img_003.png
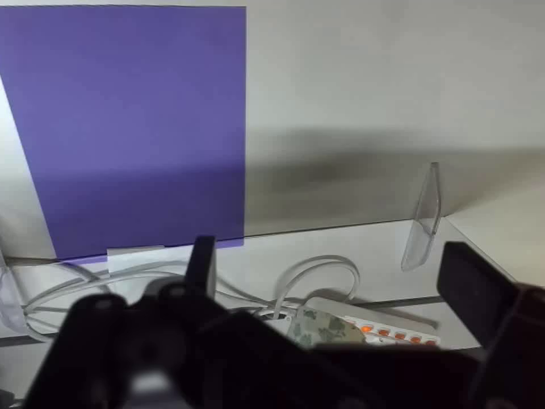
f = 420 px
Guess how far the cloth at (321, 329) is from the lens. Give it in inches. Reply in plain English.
Close to 13.6 inches.

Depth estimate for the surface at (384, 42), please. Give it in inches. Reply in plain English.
Estimated at 19.7 inches.

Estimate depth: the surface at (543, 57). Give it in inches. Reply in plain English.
The depth is 22.3 inches.

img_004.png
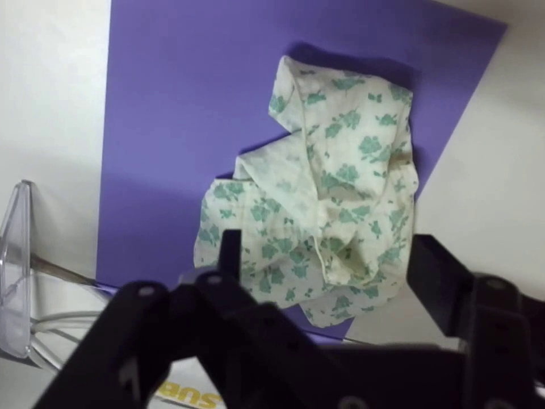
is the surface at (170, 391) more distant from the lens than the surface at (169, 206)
yes

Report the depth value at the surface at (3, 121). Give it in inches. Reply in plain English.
It's about 12.6 inches away.

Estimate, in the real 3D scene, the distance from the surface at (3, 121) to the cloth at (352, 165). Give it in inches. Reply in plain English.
They're about 10.9 inches apart.

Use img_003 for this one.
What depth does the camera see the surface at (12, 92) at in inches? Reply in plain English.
16.7 inches or so.

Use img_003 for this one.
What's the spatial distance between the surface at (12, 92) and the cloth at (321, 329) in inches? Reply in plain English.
About 15.4 inches, straight-line.

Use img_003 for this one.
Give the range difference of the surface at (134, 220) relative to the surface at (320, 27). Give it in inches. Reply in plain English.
3.0 inches farther.

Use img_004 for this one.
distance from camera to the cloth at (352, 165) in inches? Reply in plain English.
Approximately 12.5 inches.

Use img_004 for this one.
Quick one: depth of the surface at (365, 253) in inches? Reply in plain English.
The depth is 13.9 inches.

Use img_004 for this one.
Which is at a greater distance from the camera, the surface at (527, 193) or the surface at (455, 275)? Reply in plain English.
The surface at (527, 193) is deeper.

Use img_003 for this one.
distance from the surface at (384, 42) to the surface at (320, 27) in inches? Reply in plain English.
About 3.3 inches.

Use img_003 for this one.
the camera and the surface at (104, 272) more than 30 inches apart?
no

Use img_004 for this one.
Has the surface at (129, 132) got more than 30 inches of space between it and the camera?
no

